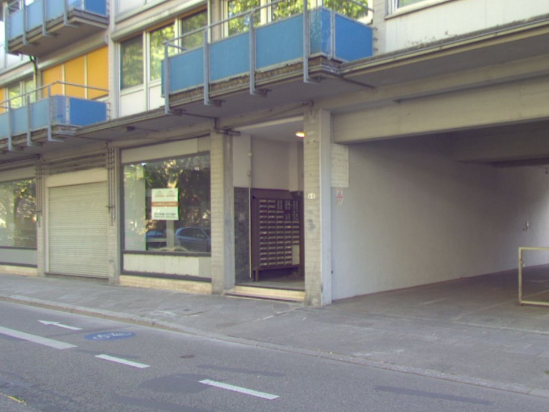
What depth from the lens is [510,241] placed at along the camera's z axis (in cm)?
1652

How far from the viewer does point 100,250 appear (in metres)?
15.5

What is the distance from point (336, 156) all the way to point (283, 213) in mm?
2677

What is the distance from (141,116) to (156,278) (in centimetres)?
370

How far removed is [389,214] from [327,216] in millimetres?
2189

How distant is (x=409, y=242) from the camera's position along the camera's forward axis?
12.5m

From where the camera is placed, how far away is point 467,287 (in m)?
12.4

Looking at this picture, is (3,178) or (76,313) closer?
(76,313)

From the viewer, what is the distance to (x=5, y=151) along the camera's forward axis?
16.6 meters

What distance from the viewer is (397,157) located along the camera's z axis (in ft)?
40.2

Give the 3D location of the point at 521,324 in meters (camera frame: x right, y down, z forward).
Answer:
(3.39, 1.57, 8.01)

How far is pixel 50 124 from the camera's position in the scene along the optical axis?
14.2m

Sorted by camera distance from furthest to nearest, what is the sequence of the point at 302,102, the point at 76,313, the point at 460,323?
1. the point at 76,313
2. the point at 302,102
3. the point at 460,323

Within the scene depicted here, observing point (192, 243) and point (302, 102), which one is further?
point (192, 243)

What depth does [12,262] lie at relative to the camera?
1915cm

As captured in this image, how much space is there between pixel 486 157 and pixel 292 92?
5.92 metres

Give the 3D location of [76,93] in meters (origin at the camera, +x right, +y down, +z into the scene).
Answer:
(-5.39, -2.98, 16.38)

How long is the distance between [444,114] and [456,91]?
0.38 m

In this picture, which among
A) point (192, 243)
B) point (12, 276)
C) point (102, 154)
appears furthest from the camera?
point (192, 243)

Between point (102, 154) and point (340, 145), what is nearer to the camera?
point (340, 145)

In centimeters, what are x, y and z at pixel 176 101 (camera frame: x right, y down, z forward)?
(-179, -187, 1098)

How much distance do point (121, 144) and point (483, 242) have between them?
9493 millimetres

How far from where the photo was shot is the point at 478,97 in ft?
29.1
